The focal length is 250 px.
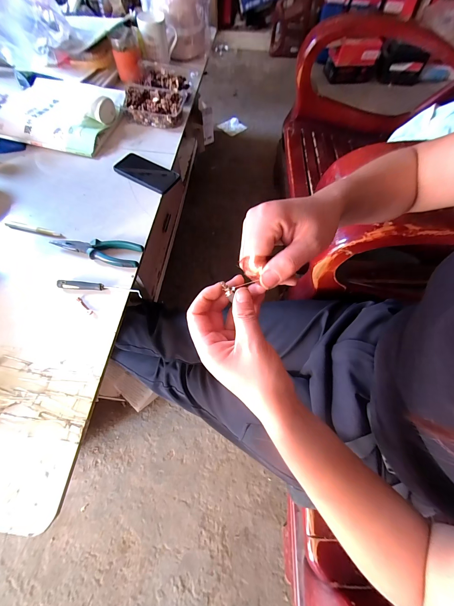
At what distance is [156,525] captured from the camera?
67.4cm

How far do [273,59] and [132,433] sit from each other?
7.296 feet

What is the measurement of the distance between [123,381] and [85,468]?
0.883 ft

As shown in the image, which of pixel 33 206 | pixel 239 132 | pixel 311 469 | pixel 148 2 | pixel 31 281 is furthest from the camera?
pixel 239 132

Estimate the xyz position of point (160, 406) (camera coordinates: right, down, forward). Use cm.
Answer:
(-21.1, 33.0, 80.2)

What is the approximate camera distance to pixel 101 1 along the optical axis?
0.820 m

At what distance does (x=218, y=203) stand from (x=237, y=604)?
134.6 centimetres

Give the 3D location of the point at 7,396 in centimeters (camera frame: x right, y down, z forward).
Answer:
(-34.3, 14.7, 39.5)

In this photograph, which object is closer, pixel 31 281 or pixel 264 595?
pixel 31 281

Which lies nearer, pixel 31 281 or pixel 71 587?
pixel 31 281

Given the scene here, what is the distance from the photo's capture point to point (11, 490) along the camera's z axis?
346mm

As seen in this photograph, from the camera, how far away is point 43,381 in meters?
0.407

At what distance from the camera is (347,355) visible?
394 mm

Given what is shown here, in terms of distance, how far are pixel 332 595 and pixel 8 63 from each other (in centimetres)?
131.8

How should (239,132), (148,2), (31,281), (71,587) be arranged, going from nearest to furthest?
1. (31,281)
2. (71,587)
3. (148,2)
4. (239,132)

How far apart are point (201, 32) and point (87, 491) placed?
1416mm

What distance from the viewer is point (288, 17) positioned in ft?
5.106

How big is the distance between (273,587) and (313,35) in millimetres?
1559

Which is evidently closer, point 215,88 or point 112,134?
point 112,134

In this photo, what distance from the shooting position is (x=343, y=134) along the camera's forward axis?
983mm

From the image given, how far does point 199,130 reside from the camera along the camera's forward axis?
1.184 meters

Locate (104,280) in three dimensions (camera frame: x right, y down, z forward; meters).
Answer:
(-0.236, -0.043, 0.488)

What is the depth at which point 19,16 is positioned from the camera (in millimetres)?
561
